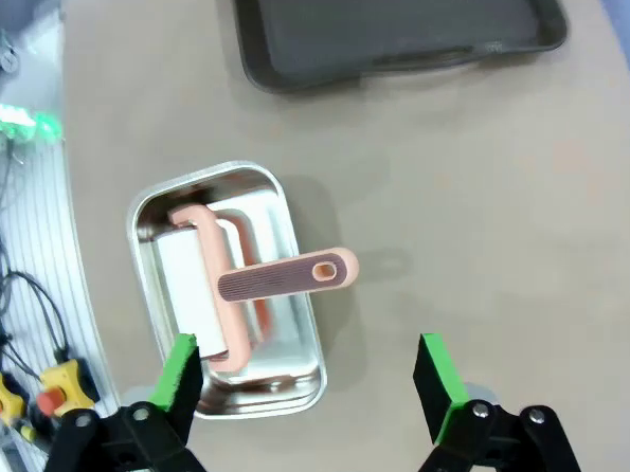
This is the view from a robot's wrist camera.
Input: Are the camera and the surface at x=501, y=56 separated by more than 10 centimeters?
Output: yes
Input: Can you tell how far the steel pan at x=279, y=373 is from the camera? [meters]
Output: Around 0.313 meters.
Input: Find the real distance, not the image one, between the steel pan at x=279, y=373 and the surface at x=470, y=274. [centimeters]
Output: Around 18.0 centimeters, point to point.
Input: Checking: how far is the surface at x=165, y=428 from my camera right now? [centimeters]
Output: About 8.1 centimeters.
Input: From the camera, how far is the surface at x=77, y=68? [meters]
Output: Roughly 0.349 meters from the viewpoint.
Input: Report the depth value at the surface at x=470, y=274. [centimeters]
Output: Looks like 29.3 centimeters.
